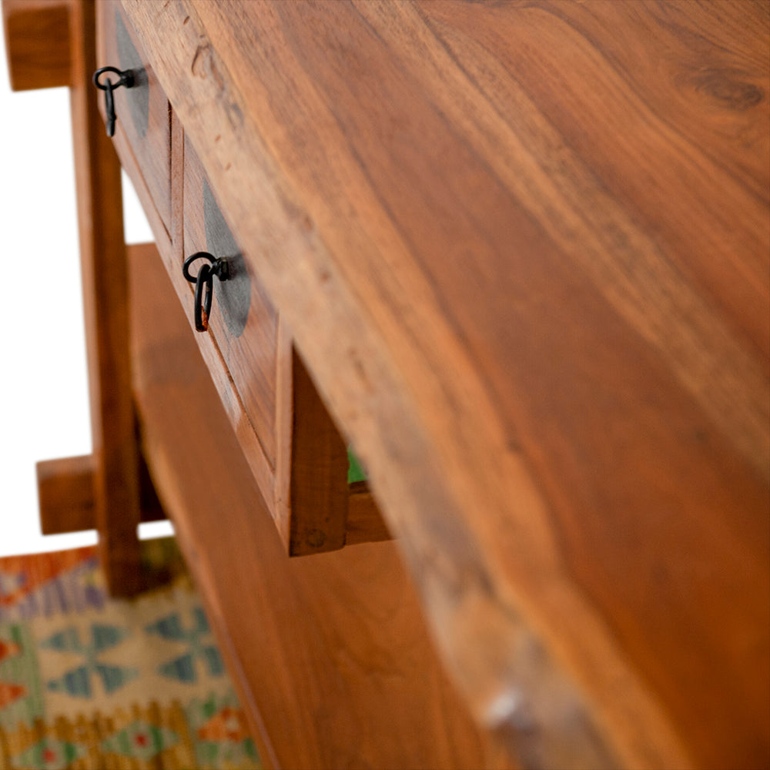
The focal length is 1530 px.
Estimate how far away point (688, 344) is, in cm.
72.3
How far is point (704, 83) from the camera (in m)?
0.89
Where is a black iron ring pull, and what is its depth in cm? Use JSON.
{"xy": [204, 282], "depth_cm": 99.9}
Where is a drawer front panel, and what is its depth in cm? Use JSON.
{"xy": [234, 306], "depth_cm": 94.8}
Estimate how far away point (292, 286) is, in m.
0.75
